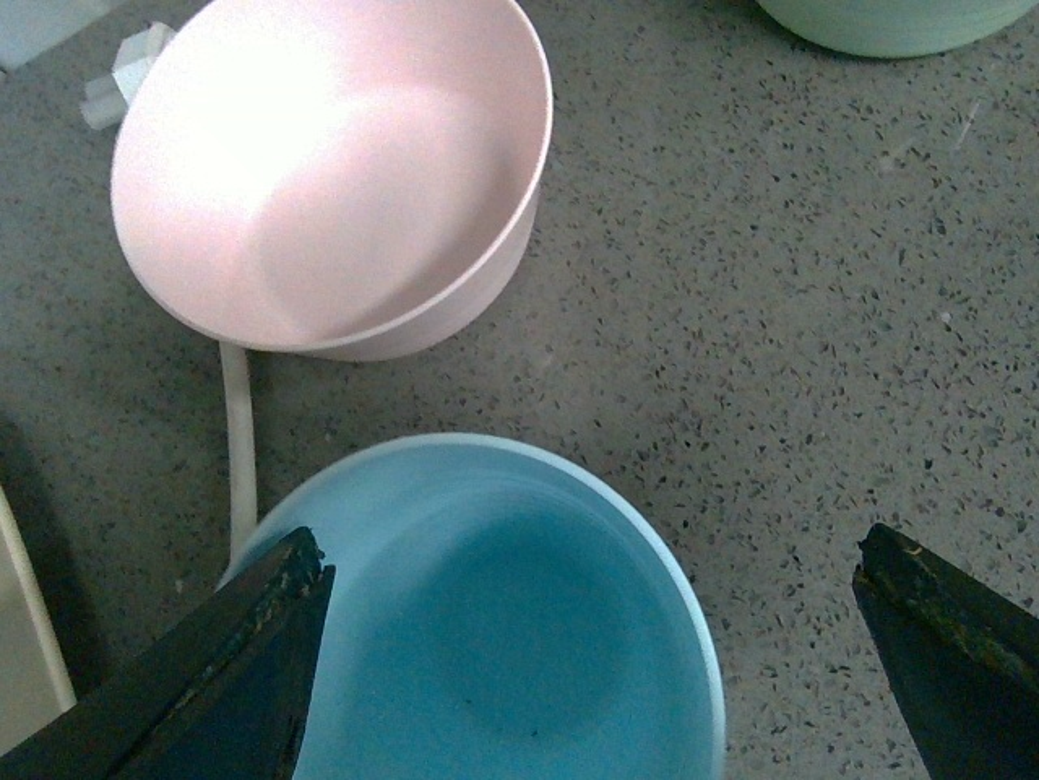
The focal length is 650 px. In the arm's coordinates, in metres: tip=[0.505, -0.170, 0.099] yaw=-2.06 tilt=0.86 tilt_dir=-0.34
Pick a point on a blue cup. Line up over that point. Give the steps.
Blue cup: at (517, 626)
Going straight down, the gripper lands at: (594, 568)
Offset right in the picture ≈ -0.021 m
Offset up in the picture ≈ -0.014 m
Picture right, in the arm's axes = (cos(yaw), sin(yaw)) = (cos(-2.06), sin(-2.06)) = (-0.470, -0.883)
Picture up, in the arm's axes = (-sin(yaw), cos(yaw)) = (0.883, -0.470)
Move = offset right · picture right + offset up · picture up = -0.021 · (-0.470, -0.883) + (-0.014) · (0.883, -0.470) = (-0.002, 0.025) m
Target = tip + move = (0.505, -0.170) + (-0.002, 0.025) = (0.503, -0.145) m
Distance to move = √((-0.002)² + 0.025²) = 0.025 m
Lined up already (within 0.02 m)? 0.025 ≥ 0.02, so no
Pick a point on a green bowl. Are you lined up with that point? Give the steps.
Green bowl: at (867, 28)
Going straight down, the gripper lands at: (594, 568)
Offset right in the picture ≈ 0.080 m
Offset up in the picture ≈ 0.144 m
Picture right, in the arm's axes = (cos(yaw), sin(yaw)) = (cos(-2.06), sin(-2.06)) = (-0.470, -0.883)
Picture up, in the arm's axes = (-sin(yaw), cos(yaw)) = (0.883, -0.470)
Move = offset right · picture right + offset up · picture up = 0.080 · (-0.470, -0.883) + 0.144 · (0.883, -0.470) = (0.090, -0.138) m
Target = tip + move = (0.505, -0.170) + (0.090, -0.138) = (0.595, -0.308) m
Distance to move = √(0.090² + (-0.138)²) = 0.165 m
Lined up (within 0.02 m)? 0.165 ≥ 0.02, so no
